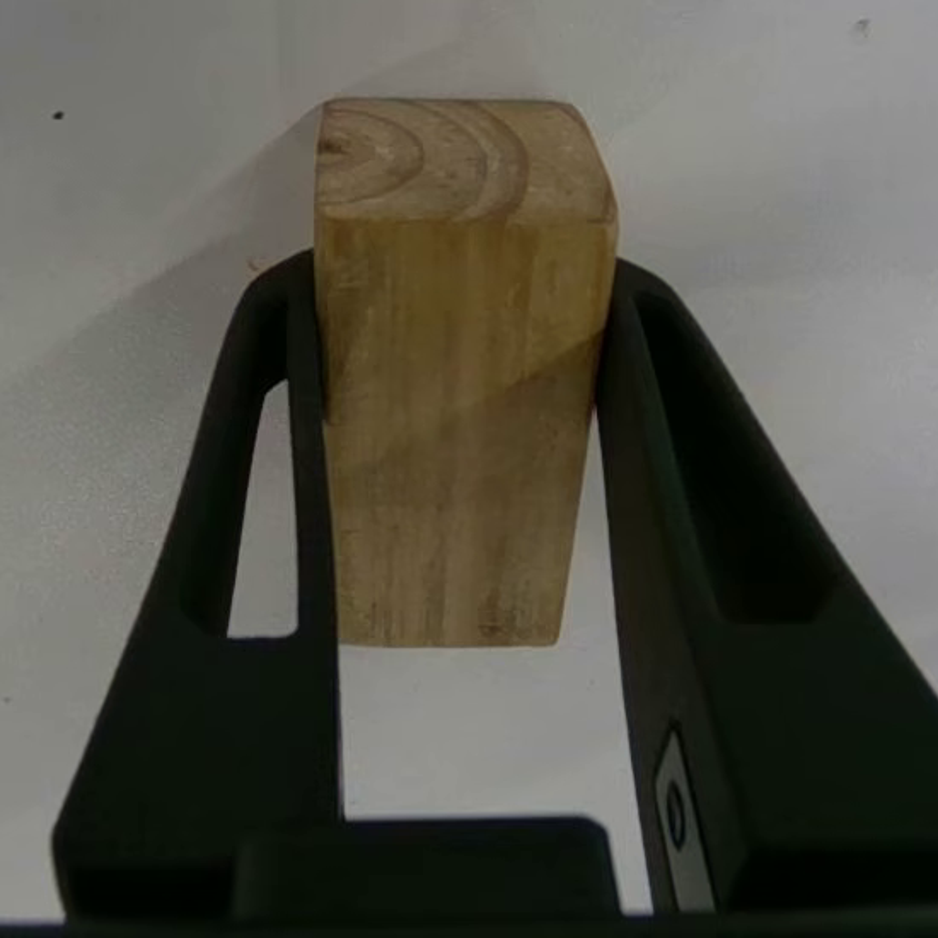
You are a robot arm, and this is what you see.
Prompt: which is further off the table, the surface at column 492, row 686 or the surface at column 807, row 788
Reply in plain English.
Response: The one that's higher is the surface at column 807, row 788.

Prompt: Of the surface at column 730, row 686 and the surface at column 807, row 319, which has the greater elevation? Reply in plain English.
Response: The one that's higher is the surface at column 730, row 686.

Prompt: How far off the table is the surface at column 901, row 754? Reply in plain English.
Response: Measured up from the table, the surface at column 901, row 754 is at 8.3 centimeters.

